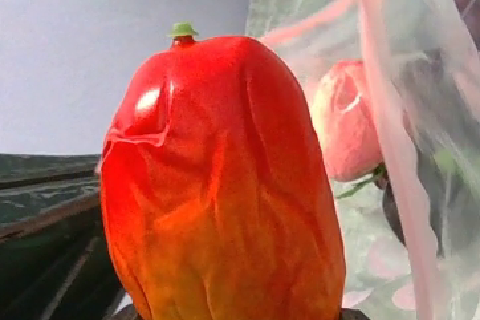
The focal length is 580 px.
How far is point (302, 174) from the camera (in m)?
0.118
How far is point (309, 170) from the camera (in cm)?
12.0
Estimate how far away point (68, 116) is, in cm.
64.6
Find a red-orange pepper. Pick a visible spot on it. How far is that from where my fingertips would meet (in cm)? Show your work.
Where the fingertips would meet: pixel (247, 319), depth ≈ 14.9 cm
Red-orange pepper: pixel (222, 225), depth ≈ 11.5 cm
Forward = object depth - fingertip depth = 11.5 - 14.9 = -3.4 cm
Right of the fingertips ≈ -0.4 cm
Down from the fingertips ≈ -2.3 cm
Straight-line distance = √(forward² + right² + down²) = √((-3.4)² + (-0.4)² + (-2.3)²) = 4.1 cm
